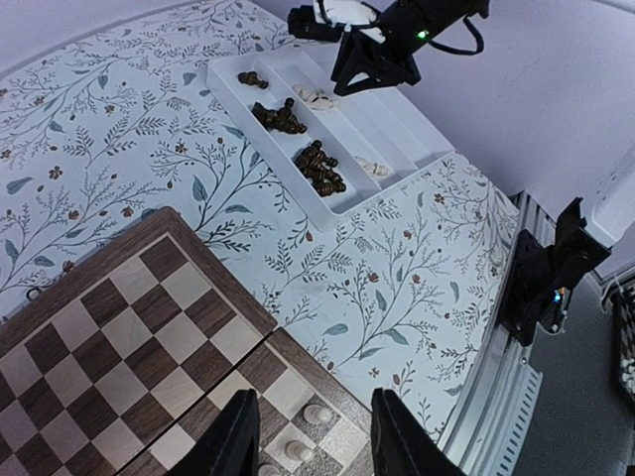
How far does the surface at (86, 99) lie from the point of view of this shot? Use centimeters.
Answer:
Its depth is about 33.0 cm.
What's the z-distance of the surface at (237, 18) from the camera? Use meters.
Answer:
The surface at (237, 18) sits about 0.521 m away.
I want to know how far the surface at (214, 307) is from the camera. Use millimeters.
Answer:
Somewhere near 253 mm.
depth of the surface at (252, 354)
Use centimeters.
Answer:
It's roughly 24.5 cm from the lens.
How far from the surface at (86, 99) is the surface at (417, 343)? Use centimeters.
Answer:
Around 47.8 cm, point to point.
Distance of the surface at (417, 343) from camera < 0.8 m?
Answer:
Yes
